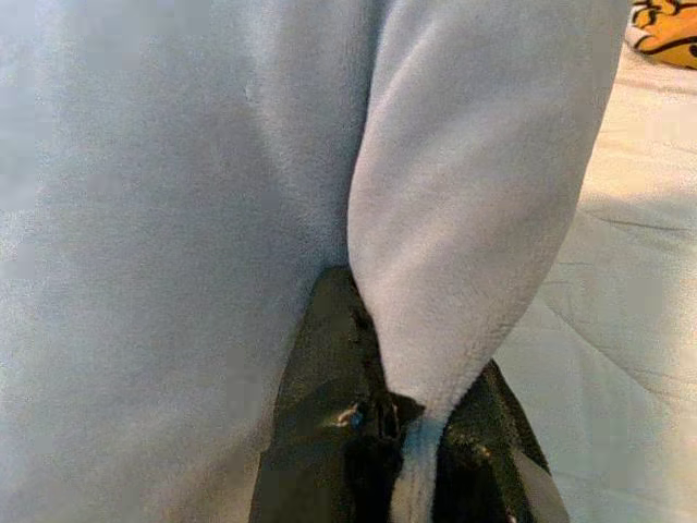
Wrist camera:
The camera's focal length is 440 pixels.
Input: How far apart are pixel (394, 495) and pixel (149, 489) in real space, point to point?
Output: around 4.6 cm
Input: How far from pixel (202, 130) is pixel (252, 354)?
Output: around 4.9 cm
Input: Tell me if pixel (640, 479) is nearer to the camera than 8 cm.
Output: nope
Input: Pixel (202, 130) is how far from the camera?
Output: around 9.6 cm
